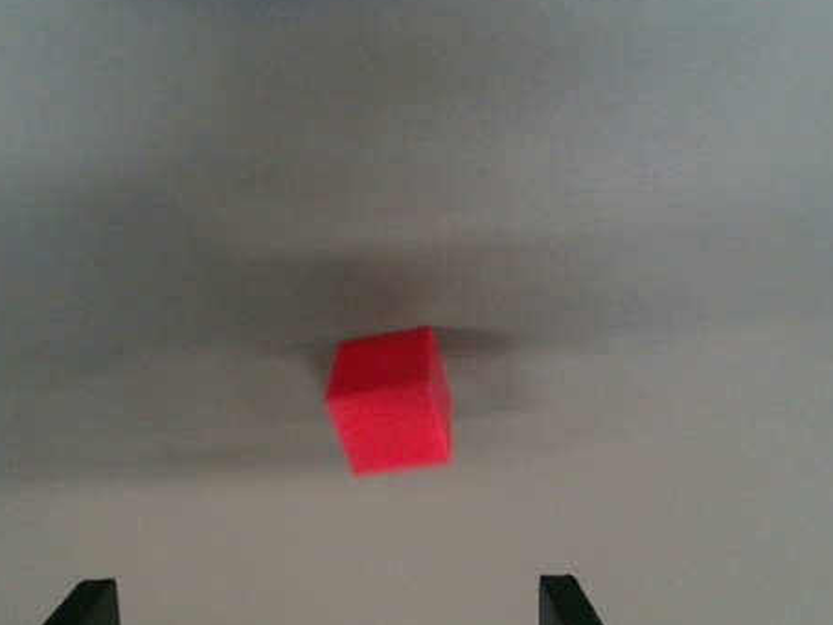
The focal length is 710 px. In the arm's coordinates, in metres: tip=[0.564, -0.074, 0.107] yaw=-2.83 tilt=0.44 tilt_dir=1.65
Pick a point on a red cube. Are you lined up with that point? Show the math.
Red cube: pixel (387, 397)
Where the gripper would land: (370, 369)
Error right in the picture ≈ 0.006 m
Error up in the picture ≈ -0.004 m
Picture right, in the arm's axes = (cos(yaw), sin(yaw)) = (cos(-2.83), sin(-2.83)) = (-0.952, -0.307)
Picture up, in the arm's axes = (-sin(yaw), cos(yaw)) = (0.307, -0.952)
Move = error right · picture right + error up · picture up = 0.006 · (-0.952, -0.307) + (-0.004) · (0.307, -0.952) = (-0.007, 0.002) m
Goal = tip + move = (0.564, -0.074) + (-0.007, 0.002) = (0.557, -0.072) m
Length of the move = √((-0.007)² + 0.002²) = 0.007 m
Lined up (within 0.02 m)? 0.007 < 0.02, so yes
